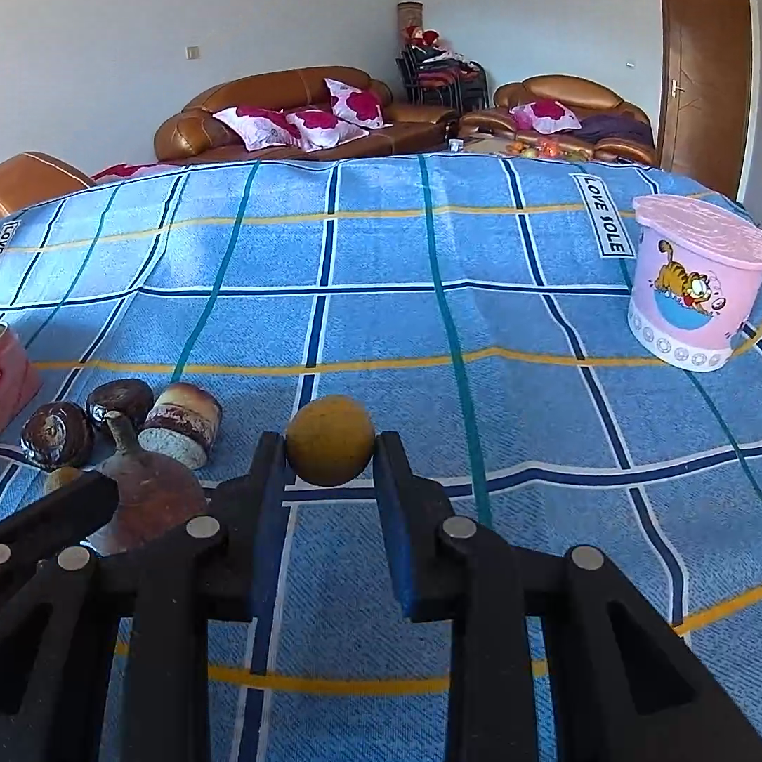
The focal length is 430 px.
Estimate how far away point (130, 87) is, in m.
2.030
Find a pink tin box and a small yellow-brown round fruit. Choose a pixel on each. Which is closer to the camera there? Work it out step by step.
Pink tin box: at (697, 319), depth ≈ 17.7 cm
Small yellow-brown round fruit: at (329, 437), depth ≈ 11.5 cm
Comparison: 11.5 < 17.7
Answer: small yellow-brown round fruit
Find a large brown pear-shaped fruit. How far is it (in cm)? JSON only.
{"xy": [158, 491], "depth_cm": 13.2}
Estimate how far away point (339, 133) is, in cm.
235.7
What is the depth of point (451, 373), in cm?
21.1
